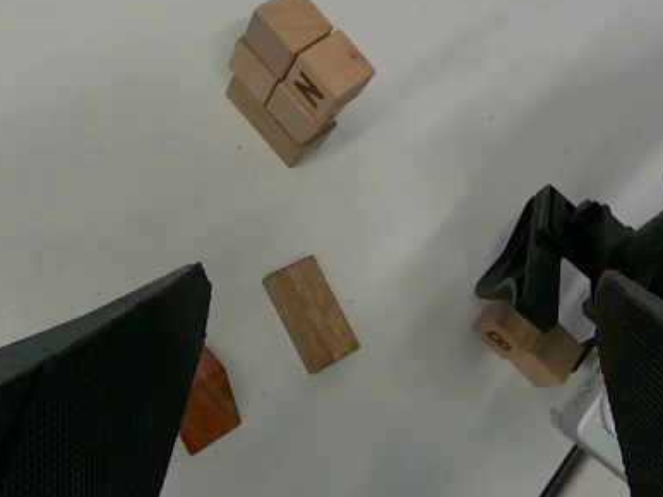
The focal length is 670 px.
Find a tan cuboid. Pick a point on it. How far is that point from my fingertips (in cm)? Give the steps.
Where the fingertips would meet: at (397, 279), depth ≈ 14.9 cm
Tan cuboid: at (310, 314), depth ≈ 37.0 cm
Forward = object depth - fingertip depth = 37.0 - 14.9 = 22.1 cm
Right of the fingertips ≈ -5.6 cm
Down from the fingertips ≈ 4.6 cm
Distance = sqrt(forward^2 + right^2 + down^2) = sqrt(22.1^2 + (-5.6)^2 + 4.6^2) = 23.3 cm
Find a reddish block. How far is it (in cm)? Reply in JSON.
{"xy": [208, 403], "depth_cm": 32.8}
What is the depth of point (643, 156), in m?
0.55
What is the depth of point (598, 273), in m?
0.34
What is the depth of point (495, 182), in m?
0.47
